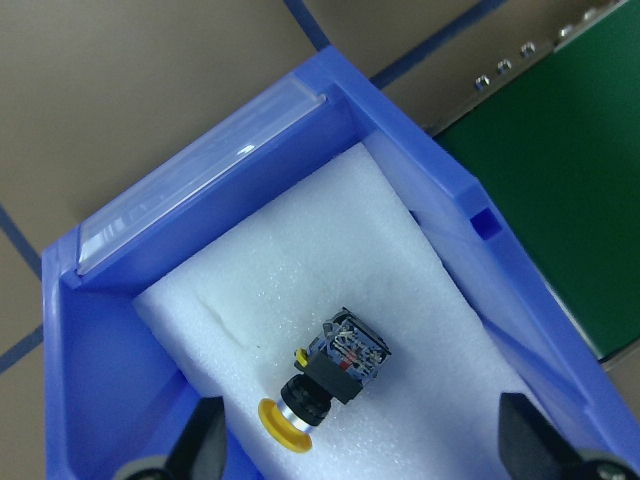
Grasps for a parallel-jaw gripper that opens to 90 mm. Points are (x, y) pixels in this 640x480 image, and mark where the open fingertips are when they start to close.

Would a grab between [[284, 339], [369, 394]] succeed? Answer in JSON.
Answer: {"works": true}

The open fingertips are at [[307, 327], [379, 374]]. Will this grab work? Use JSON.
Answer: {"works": true}

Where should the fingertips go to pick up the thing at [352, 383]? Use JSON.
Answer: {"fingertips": [[279, 346], [353, 404]]}

